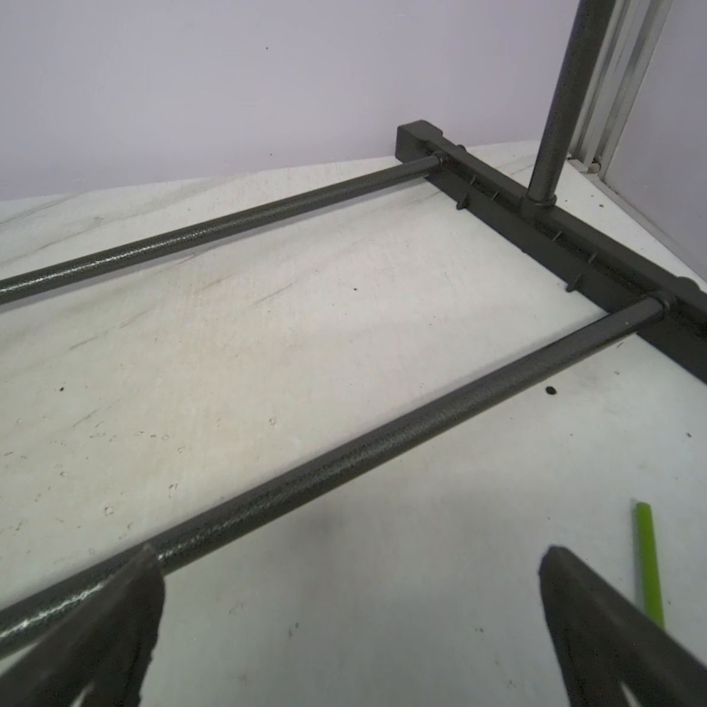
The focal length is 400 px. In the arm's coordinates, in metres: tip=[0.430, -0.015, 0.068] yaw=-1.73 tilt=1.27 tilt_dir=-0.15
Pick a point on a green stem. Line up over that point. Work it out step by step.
Green stem: pixel (647, 562)
Spot straight below the gripper: (355, 629)
Offset right in the picture ~ 0.103 m
Offset up in the picture ~ 0.019 m
Picture right, in the arm's axes = (cos(yaw), sin(yaw)) = (cos(-1.73), sin(-1.73)) = (-0.159, -0.987)
Picture up, in the arm's axes = (-sin(yaw), cos(yaw)) = (0.987, -0.159)
Move = offset right * picture right + offset up * picture up = 0.103 * (-0.159, -0.987) + 0.019 * (0.987, -0.159) = (0.002, -0.105) m
New position = tip + move = (0.430, -0.015) + (0.002, -0.105) = (0.432, -0.120) m
Distance to move = sqrt(0.002**2 + (-0.105)**2) = 0.105 m
Lined up to begin with (within 0.02 m)? 0.105 >= 0.02, so no
